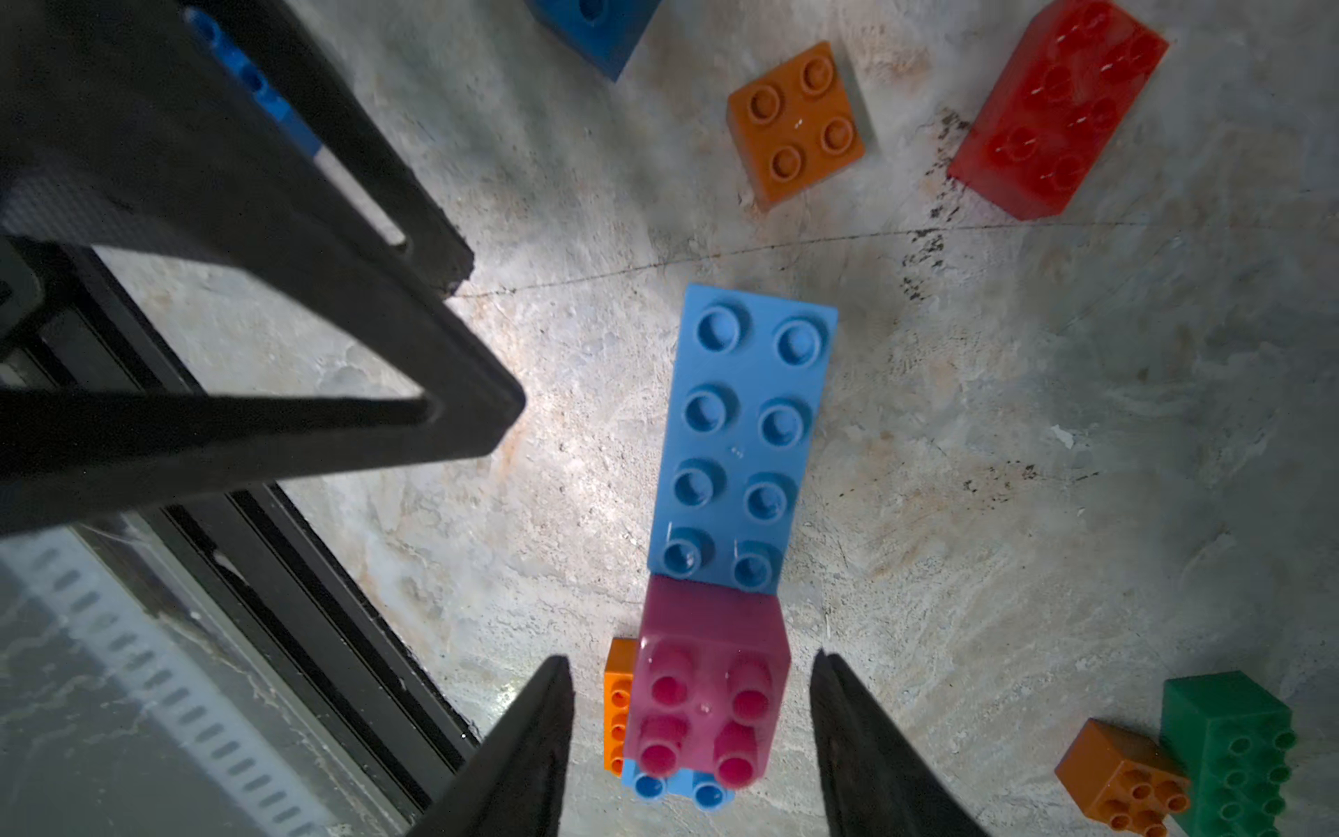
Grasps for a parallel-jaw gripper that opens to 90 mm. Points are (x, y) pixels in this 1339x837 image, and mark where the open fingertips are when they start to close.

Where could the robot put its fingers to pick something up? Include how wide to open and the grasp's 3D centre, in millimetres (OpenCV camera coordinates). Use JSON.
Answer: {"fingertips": [[659, 134], [918, 135]], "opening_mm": 83, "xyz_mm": [36, -84, 152]}

